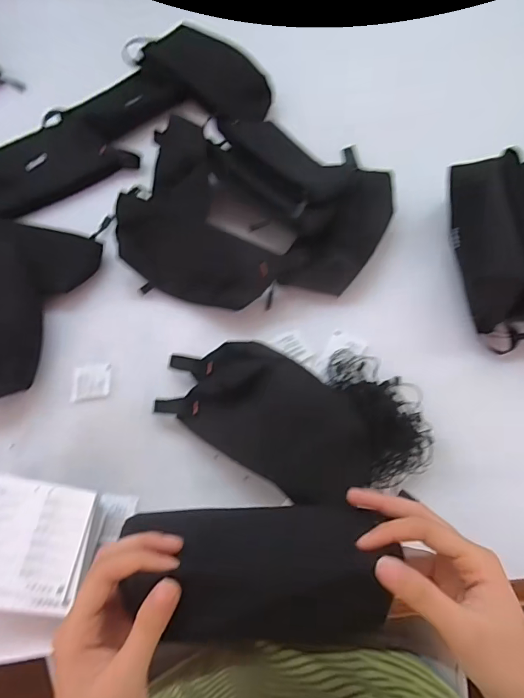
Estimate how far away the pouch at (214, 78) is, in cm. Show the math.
Endpoints: (152, 41), (263, 120)
Physical size ~ 19.2 cm
Size in pixels = sqrt((263 - 152)**2 + (120 - 41)**2) = 136 px
Focal length ~ 430 px
Depth = focal length * physical size / size in pixels = 430 * 19.2 / 136 = 60.7 cm
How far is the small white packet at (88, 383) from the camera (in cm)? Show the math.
Endpoints: (72, 383), (111, 383)
Physical size ~ 4.2 cm
Size in pixels = 111 - 72 = 39 px
Depth = focal length * physical size / size in pixels = 430 * 4.2 / 39 = 46.3 cm
